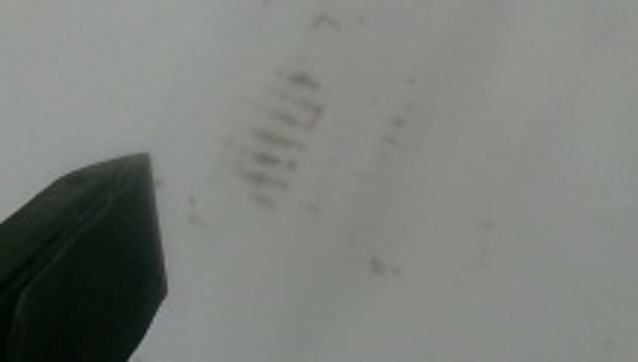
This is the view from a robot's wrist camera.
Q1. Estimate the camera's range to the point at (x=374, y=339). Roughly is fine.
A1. The camera is separated from the point at (x=374, y=339) by 13 inches.

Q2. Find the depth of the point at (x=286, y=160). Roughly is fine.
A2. The camera sees the point at (x=286, y=160) at a depth of 13 inches.

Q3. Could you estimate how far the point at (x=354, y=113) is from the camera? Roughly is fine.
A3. The estimated depth of the point at (x=354, y=113) from the camera is 13 inches.

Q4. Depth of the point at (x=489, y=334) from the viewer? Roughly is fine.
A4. The z-distance from the camera to the point at (x=489, y=334) is 13 inches.

